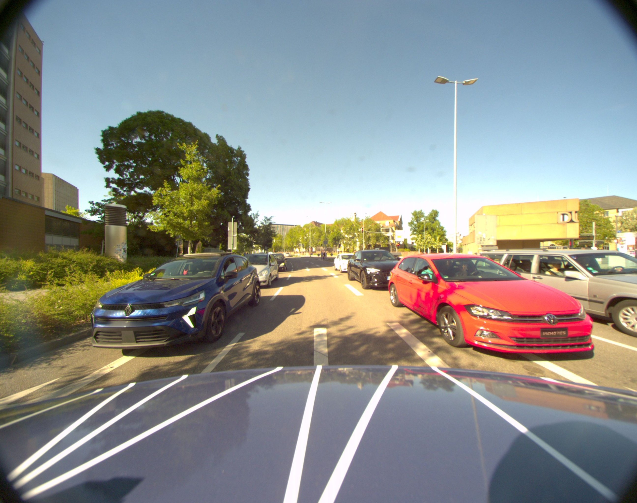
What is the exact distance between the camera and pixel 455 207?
13.9m

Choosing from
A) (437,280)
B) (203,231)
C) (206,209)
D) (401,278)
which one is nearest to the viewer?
(437,280)

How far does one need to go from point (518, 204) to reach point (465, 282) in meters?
33.4

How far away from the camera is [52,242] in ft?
61.9

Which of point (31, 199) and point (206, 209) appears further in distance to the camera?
point (31, 199)

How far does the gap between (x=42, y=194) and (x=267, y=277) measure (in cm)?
5511

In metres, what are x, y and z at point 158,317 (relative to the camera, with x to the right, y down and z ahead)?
(-2.27, 0.90, 3.15)

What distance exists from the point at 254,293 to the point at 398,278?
397 centimetres

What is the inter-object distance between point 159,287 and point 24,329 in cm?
208

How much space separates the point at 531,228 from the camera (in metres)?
28.1

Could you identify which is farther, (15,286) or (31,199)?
(31,199)

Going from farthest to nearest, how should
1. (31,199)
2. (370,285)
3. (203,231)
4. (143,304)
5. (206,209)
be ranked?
(31,199), (203,231), (206,209), (370,285), (143,304)

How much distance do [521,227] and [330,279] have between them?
97.6 ft

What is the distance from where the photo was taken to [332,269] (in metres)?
21.3

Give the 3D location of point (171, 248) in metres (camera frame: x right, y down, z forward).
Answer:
(-25.72, -0.91, 38.92)

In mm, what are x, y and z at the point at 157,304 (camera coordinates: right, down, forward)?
(-2434, 763, 3348)

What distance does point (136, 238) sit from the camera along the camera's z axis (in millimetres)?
32505

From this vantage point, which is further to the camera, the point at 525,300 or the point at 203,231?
the point at 203,231

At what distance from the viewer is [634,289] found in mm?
3774

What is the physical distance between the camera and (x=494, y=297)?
3385mm

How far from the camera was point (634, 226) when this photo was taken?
2769 inches

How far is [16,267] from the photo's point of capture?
8959 mm

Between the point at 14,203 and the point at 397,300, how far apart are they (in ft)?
80.4
